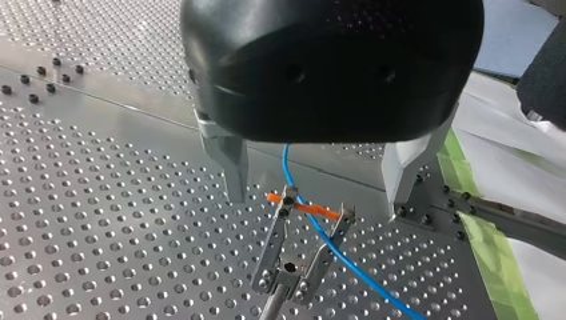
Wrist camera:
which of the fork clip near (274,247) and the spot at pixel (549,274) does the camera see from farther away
That's the spot at pixel (549,274).

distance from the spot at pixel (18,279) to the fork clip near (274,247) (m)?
roughly 0.207 m

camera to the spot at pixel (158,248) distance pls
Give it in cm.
Roughly 33.6 cm from the viewpoint.

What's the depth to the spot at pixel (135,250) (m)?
0.326 m.

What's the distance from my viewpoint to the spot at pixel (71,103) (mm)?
456 mm.

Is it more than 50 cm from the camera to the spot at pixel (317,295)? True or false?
false

